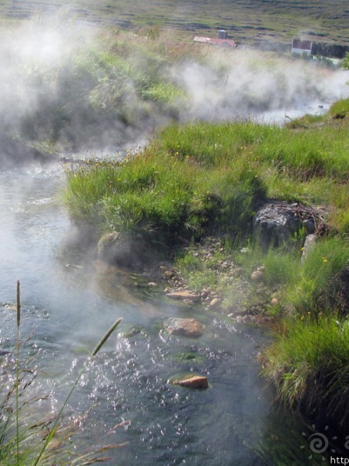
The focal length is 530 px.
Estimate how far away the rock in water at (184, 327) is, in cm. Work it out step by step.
Edges: (166, 326), (203, 330)
Physical size ≈ 38.1 cm
Size in the image = sqrt((203 - 166)^2 + (330 - 326)^2) = 37 px
Distance from the camera = focal length * physical size / size in the image = 530 * 38.1 / 37 = 545.8 cm
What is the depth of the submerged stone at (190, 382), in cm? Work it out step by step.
Edges: (172, 381), (208, 383)
Physical size ≈ 30.3 cm
Size in the image = sqrt((208 - 172)^2 + (383 - 381)^2) = 36 px
Distance from the camera = focal length * physical size / size in the image = 530 * 30.3 / 36 = 446.1 cm
